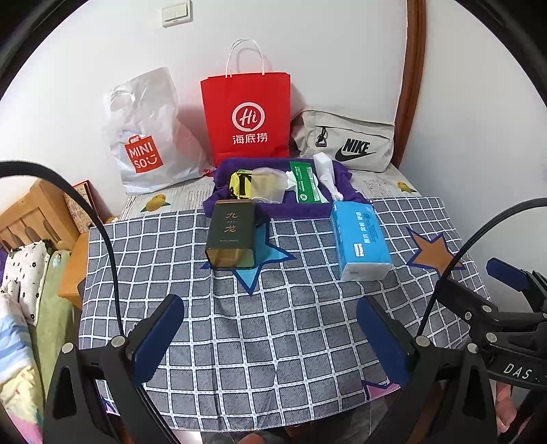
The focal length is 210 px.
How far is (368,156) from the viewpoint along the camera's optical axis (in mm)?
570

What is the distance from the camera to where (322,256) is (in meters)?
0.391

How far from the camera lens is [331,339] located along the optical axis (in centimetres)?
28.5

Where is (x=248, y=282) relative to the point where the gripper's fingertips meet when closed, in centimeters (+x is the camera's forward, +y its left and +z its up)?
(22.3, 3.8, -4.2)

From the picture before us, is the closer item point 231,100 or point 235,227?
point 235,227

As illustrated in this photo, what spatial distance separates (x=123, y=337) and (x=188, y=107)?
2.213 feet

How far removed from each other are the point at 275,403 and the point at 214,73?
776 millimetres

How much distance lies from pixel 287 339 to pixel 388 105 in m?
0.870

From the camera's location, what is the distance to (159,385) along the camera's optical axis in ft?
0.739

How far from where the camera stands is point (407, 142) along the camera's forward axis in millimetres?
677

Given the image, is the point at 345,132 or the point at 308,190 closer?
the point at 308,190

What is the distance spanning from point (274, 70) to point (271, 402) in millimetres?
785

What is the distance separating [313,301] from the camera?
322 millimetres

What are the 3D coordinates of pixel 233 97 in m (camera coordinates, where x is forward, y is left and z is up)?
(0.441, 0.092, 0.354)

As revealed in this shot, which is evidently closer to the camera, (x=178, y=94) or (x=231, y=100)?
(x=231, y=100)

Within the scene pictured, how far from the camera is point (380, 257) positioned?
316 millimetres

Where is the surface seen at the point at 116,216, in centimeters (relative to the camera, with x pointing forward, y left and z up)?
(74.4, 67.9, 9.1)

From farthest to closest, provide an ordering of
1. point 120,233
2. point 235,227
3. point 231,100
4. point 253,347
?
point 231,100
point 120,233
point 235,227
point 253,347

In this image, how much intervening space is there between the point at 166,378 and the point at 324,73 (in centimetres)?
86.4

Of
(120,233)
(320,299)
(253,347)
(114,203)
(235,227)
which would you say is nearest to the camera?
(253,347)

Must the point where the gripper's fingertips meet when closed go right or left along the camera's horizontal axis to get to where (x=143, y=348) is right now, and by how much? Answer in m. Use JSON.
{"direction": "left", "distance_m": 0.050}

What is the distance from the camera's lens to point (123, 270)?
355 mm

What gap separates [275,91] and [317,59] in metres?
0.234

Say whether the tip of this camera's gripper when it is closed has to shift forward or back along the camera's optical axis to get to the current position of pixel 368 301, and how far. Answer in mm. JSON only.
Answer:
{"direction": "back", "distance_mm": 33}

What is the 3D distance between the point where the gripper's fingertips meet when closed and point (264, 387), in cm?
20.2

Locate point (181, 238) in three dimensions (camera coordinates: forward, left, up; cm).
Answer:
(41.1, 18.5, -0.2)

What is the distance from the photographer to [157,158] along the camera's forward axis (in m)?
0.437
